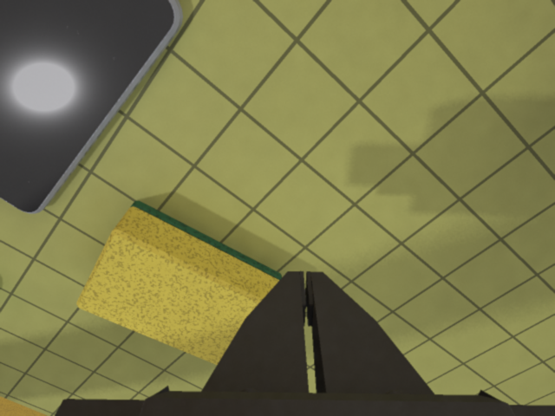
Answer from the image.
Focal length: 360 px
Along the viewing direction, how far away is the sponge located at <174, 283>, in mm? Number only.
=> 194
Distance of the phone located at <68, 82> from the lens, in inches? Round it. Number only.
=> 6
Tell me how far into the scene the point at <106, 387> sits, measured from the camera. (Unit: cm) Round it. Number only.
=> 30
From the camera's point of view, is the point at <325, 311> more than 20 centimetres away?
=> no
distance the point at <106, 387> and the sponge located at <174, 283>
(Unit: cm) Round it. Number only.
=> 18
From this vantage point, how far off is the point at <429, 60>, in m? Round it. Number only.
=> 0.16
